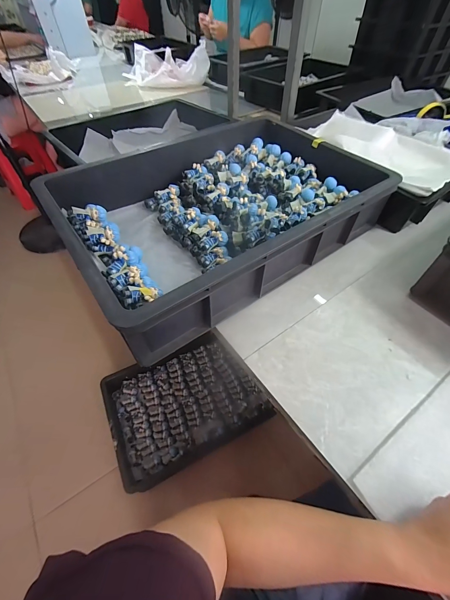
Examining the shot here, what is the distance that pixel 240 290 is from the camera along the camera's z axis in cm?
43.2

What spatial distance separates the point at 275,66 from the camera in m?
1.134

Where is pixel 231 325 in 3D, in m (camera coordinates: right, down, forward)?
(0.011, 0.041, 0.433)

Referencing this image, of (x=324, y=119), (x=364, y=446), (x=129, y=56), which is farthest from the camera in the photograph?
(x=129, y=56)

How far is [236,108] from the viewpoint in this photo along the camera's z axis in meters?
1.025

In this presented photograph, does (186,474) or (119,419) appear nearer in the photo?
(186,474)

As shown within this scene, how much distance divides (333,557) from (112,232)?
0.531 m

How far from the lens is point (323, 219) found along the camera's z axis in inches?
16.85

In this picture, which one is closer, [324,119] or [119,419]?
[324,119]

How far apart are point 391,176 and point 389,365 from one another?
366 mm

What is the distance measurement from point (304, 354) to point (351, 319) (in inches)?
4.60

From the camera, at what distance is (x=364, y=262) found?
0.543 metres

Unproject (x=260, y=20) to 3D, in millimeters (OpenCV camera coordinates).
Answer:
(211, -1654, 1568)

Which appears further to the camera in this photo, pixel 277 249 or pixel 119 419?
pixel 119 419

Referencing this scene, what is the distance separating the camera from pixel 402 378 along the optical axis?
0.390 m

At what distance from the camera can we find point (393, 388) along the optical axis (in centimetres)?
38.0

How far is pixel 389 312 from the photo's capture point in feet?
1.531

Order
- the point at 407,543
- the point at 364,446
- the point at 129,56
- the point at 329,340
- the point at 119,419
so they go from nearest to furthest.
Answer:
the point at 407,543
the point at 364,446
the point at 329,340
the point at 119,419
the point at 129,56

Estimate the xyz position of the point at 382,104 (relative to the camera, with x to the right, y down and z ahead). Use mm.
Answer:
(669, -829, 1123)

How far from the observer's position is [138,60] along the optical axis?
1.412 meters

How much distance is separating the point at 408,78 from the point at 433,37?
0.446ft

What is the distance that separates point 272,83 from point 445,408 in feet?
4.344

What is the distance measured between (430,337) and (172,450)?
34.50 inches
